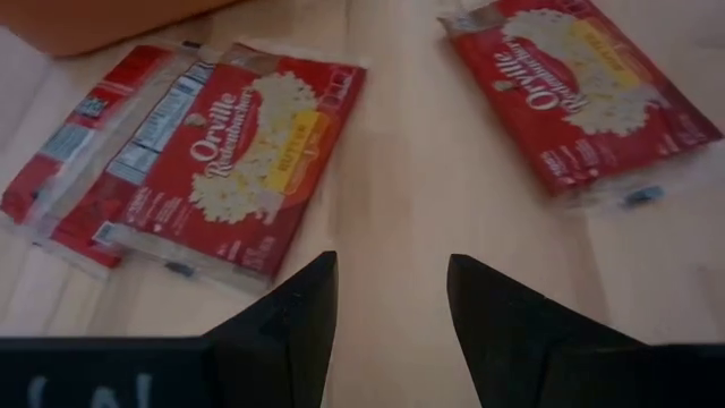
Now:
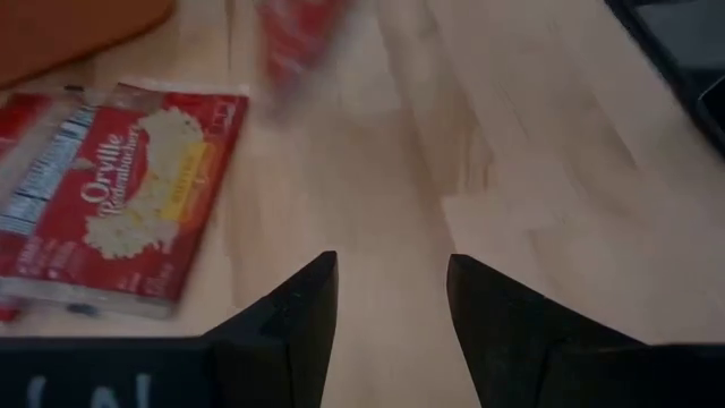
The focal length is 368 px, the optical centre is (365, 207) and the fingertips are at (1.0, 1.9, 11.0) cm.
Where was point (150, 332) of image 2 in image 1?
[240, 305]
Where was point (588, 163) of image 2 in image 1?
out of view
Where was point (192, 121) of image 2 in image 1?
[306, 88]
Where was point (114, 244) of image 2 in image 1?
[218, 207]
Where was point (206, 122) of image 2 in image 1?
[321, 91]
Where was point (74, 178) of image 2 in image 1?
[185, 133]
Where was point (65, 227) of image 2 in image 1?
[172, 182]
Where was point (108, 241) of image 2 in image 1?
[212, 203]
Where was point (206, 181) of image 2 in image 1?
[316, 154]
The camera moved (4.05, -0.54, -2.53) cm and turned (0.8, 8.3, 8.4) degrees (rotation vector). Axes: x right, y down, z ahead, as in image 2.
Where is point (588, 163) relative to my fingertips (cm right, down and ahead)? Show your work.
Same point in image 1: out of view, so can't triangulate
Estimated depth ≈ 24.9 cm
Right of the camera ≈ 15.3 cm
Down from the camera ≈ -3.0 cm
Offset = (right, down, depth) − fingertips = (15.3, -3.0, 24.9) − (1.0, 1.9, 11.0) = (14.3, -4.9, 13.9) cm
If I closed now, would that point be between the fingertips? no
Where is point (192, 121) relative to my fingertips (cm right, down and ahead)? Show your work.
Same point in image 1: (306, 88)
Lens distortion: small
With the camera's turn undone = (306, 88) rotated by (-0.8, -8.3, -8.4) degrees = (233, 103)
Disparity in x = 233 − 192 = 41 px
Pixels from centre = 233 − 365 = -132 px
Depth = (focal length × move right − pixels from centre × move ahead) / disparity = (368 × 4.05 − (-132) × (-2.53)) / 41 = (1490.4 − 333.96) / 41 = 1156.44 / 41 = 28.2 cm
Right of the camera = (x − centre x) × depth / focal length = (192 − 365) × 28.2 / 368 = -13.3 cm
Down from the camera = (y − centre y) × depth / focal length = (121 − 207) × 28.2 / 368 = -6.6 cm
Offset = (right, down, depth) − fingertips = (-13.3, -6.6, 28.2) − (1.0, 1.9, 11.0) = (-14.3, -8.5, 17.2) cm
If I closed now, would that point be between the fingertips? no
